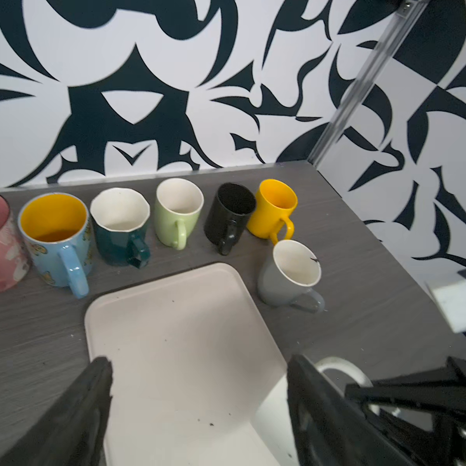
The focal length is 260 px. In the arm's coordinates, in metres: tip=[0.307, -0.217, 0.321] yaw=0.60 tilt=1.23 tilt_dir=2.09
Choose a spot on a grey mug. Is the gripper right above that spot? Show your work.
Grey mug: at (284, 287)
Where the gripper would land: (137, 453)
Error right in the picture ≈ 0.199 m
Error up in the picture ≈ 0.186 m
Picture right, in the arm's axes = (cos(yaw), sin(yaw)) = (cos(0.60), sin(0.60)) = (0.825, 0.565)
Picture up, in the arm's axes = (-sin(yaw), cos(yaw)) = (-0.565, 0.825)
Move = error right * picture right + error up * picture up = 0.199 * (0.825, 0.565) + 0.186 * (-0.565, 0.825) = (0.059, 0.266) m
New position = tip + move = (0.307, -0.217) + (0.059, 0.266) = (0.366, 0.049) m
Distance to move = sqrt(0.059^2 + 0.266^2) = 0.272 m
Lined up (within 0.02 m)? 0.272 >= 0.02, so no
